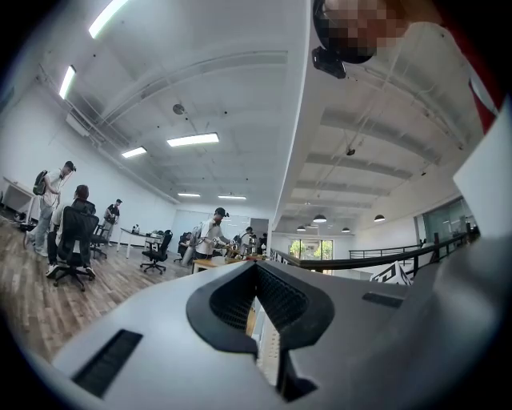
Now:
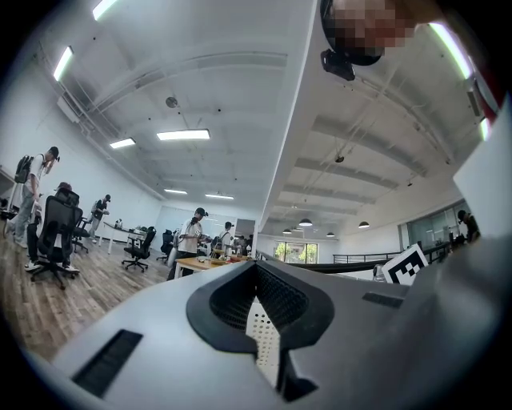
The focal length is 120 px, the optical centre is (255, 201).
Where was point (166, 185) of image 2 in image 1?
[180, 189]
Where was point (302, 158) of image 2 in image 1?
[312, 154]
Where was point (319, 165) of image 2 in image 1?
[330, 159]
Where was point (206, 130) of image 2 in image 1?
[214, 134]
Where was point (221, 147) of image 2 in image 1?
[230, 149]
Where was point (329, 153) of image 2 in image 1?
[339, 146]
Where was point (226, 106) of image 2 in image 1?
[232, 107]
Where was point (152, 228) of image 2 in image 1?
[168, 231]
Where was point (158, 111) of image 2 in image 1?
[165, 119]
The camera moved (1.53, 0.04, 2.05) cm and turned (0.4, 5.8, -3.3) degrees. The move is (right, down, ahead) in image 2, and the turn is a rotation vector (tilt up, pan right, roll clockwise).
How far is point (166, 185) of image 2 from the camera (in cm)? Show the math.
Match in image 1: (180, 189)
Lens distortion: too large to triangulate
Estimated depth ≈ 536.0 cm
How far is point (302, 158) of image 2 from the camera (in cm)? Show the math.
Match in image 1: (312, 154)
Lens distortion: too large to triangulate
Estimated depth ≈ 342.6 cm
